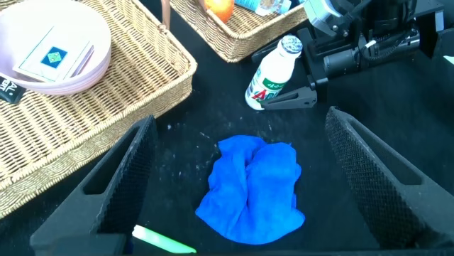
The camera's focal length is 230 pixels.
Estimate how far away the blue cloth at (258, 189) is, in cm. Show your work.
Actual size ≈ 14.5 cm
Opposite edges: (241, 242), (274, 144)
Size in pixels = √((274 − 241)² + (242 − 144)²) = 103 px
Distance from the camera = focal length × actual size / size in pixels = 230 × 14.5 / 103 = 32.4 cm
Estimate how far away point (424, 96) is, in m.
0.536
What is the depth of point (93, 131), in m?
0.281
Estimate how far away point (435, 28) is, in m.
0.268
